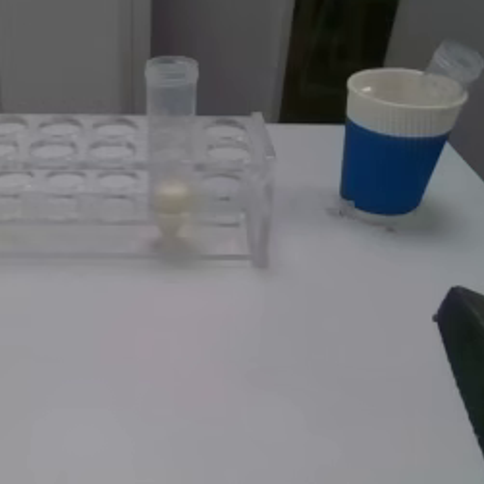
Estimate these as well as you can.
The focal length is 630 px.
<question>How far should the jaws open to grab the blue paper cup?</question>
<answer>6.3 cm</answer>
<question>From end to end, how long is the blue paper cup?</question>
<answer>10.2 cm</answer>
